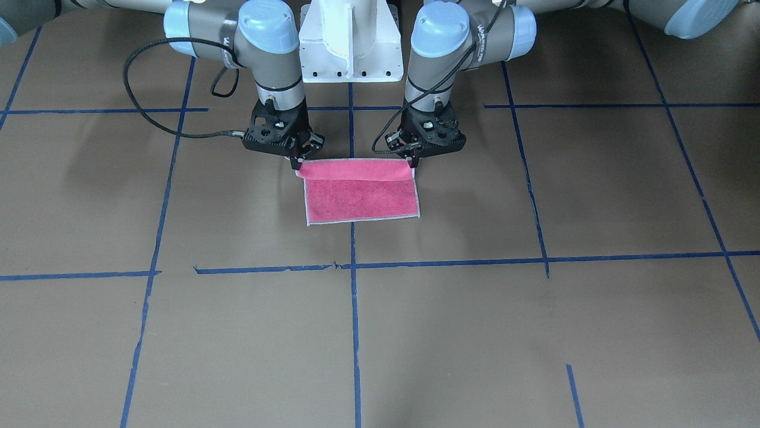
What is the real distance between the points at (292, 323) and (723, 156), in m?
1.067
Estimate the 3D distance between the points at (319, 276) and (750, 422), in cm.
84.0
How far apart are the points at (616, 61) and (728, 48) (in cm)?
33.6
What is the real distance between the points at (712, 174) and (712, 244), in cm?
19.0
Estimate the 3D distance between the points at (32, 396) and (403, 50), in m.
1.058
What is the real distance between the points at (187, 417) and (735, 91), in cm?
147.5
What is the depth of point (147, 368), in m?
0.743
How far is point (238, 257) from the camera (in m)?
0.831
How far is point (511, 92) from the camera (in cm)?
103.7
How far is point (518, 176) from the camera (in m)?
0.934
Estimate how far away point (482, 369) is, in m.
0.761
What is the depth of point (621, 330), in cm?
80.7
